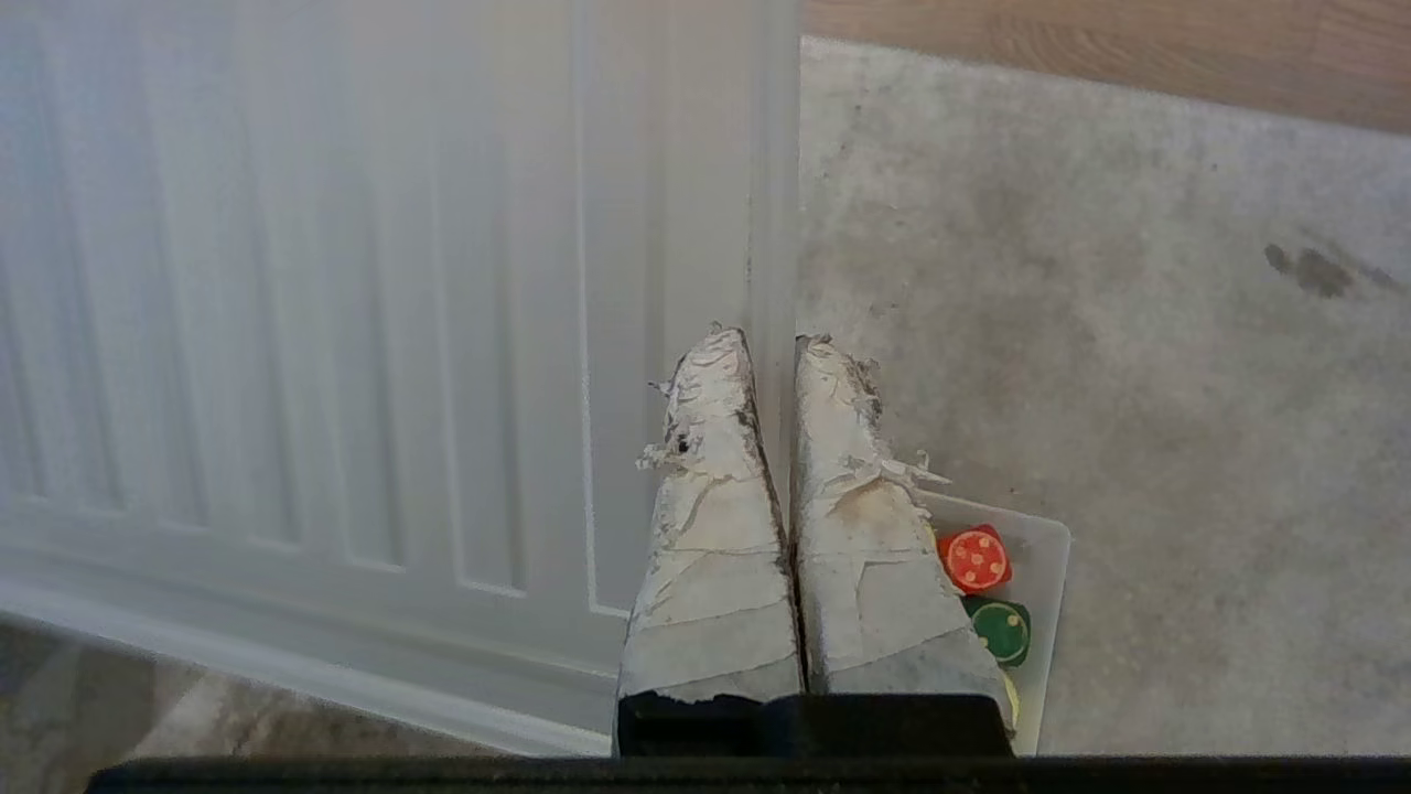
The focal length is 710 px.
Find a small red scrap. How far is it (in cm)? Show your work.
Position in the image: (972, 549)
Opposite edges: (965, 531), (985, 589)
Size in the image = sqrt((985 - 965)**2 + (589 - 531)**2) = 61 px
True size ~ 4.9 cm
Depth = focal length * true size / size in the image = 710 * 4.9 / 61 = 57.0 cm
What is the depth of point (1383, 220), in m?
0.65
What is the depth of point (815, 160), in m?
0.76
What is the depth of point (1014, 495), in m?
0.65
